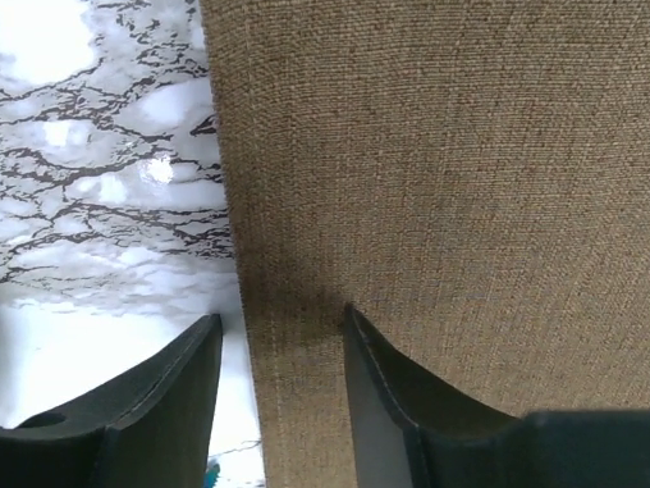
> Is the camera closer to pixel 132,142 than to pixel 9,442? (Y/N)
N
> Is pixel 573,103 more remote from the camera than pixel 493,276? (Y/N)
N
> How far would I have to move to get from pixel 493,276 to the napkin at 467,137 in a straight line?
45 millimeters
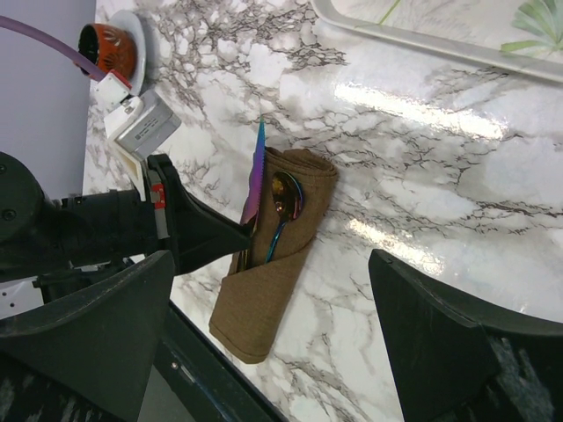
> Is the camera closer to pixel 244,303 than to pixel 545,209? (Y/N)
N
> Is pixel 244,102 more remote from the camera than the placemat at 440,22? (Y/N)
Y
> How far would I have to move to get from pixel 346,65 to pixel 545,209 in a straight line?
192 millimeters
